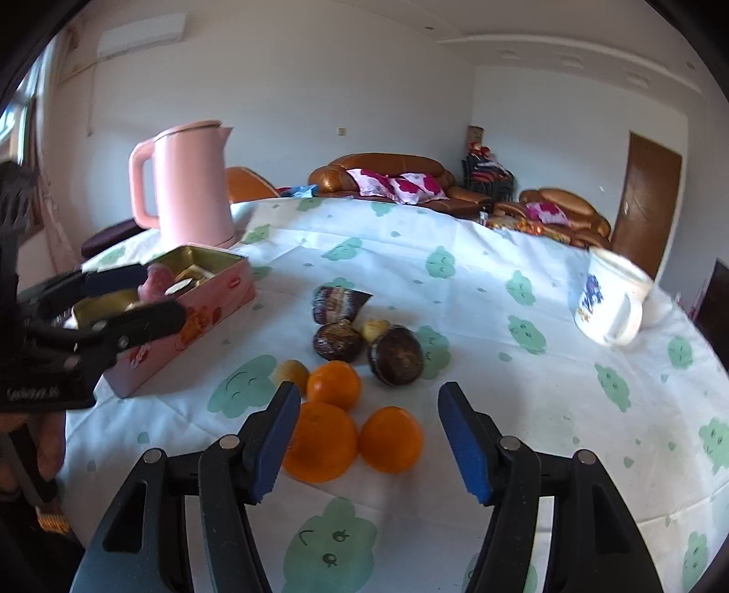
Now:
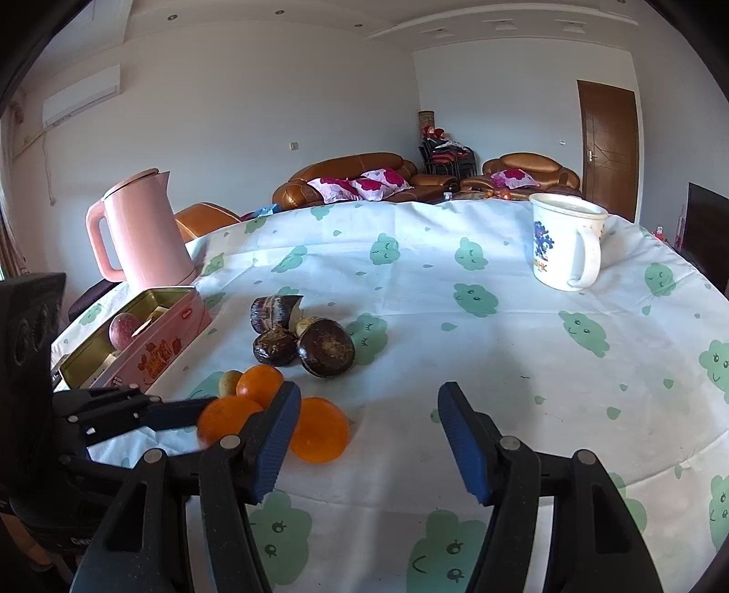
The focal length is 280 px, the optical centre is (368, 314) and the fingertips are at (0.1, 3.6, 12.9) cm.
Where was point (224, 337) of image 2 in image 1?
[273, 317]
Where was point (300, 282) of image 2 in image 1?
[355, 276]
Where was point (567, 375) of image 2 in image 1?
[598, 423]
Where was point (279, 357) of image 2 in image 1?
[343, 355]
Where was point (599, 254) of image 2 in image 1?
[640, 320]
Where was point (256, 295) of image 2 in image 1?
[310, 280]
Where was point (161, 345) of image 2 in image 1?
[200, 311]
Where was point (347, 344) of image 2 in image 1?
[419, 357]
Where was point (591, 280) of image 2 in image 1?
[626, 341]
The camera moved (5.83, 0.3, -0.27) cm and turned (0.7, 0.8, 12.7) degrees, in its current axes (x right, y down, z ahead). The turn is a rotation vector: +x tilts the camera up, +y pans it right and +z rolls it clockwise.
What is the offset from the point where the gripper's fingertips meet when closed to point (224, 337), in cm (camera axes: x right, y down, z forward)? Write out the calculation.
In image 1: (273, 317)
Lens distortion: too large to triangulate
Estimated depth ≈ 27.1 cm
Right of the camera ≈ -15.3 cm
Down from the camera ≈ 2.5 cm
Offset = (right, down, depth) − fingertips = (-15.3, 2.5, 27.1) − (0.1, 3.6, 12.9) = (-15.4, -1.1, 14.2) cm
Would the fingertips close on that exact spot? no
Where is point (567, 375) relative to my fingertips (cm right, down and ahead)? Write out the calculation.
In image 1: (598, 423)
Lens distortion: too large to triangulate
Estimated depth ≈ 16.7 cm
Right of the camera ≈ 15.0 cm
Down from the camera ≈ 4.6 cm
Offset = (right, down, depth) − fingertips = (15.0, 4.6, 16.7) − (0.1, 3.6, 12.9) = (14.9, 1.0, 3.8) cm
Would the fingertips close on that exact spot? no
